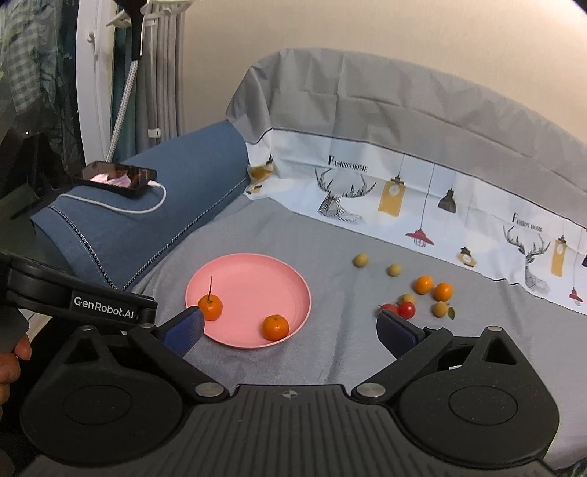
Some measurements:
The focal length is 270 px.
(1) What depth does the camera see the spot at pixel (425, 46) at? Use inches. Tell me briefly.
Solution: Estimated at 24.5 inches.
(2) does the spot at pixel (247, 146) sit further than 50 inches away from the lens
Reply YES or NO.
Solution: NO
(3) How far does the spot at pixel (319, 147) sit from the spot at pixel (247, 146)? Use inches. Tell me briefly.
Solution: 8.1 inches or so.
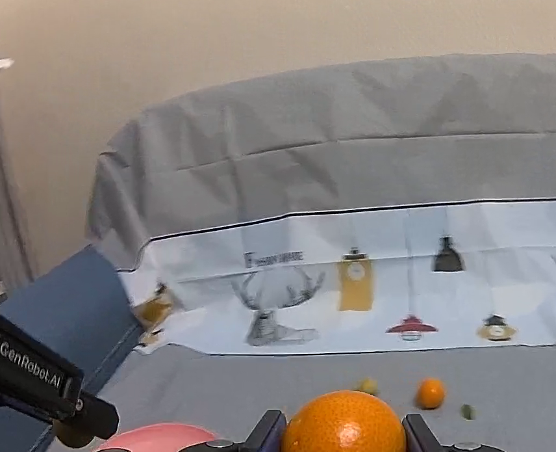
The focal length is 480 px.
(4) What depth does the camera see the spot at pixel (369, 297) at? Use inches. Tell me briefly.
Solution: Estimated at 33.4 inches.
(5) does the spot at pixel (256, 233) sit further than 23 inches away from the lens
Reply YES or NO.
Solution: YES
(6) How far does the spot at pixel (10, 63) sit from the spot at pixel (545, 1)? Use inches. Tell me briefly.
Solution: 42.7 inches or so.
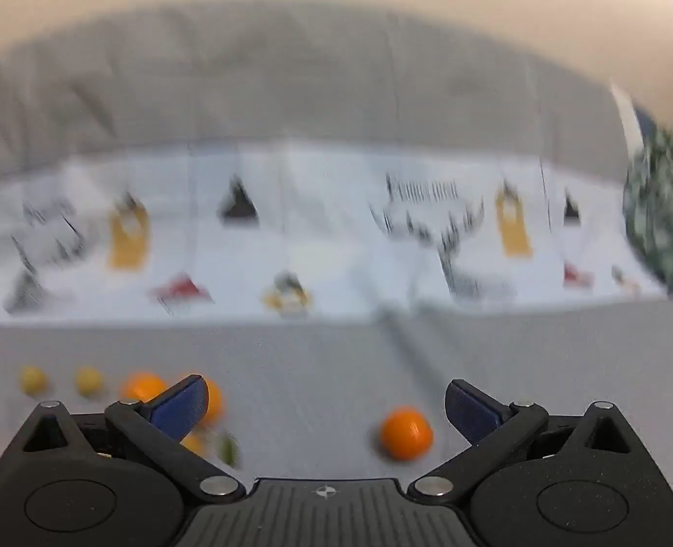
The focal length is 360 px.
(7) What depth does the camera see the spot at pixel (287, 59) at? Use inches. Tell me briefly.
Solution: Estimated at 20.4 inches.
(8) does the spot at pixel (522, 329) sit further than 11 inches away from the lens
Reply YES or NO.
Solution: YES
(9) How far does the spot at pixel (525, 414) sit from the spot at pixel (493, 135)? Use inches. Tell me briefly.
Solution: 25.7 inches or so.
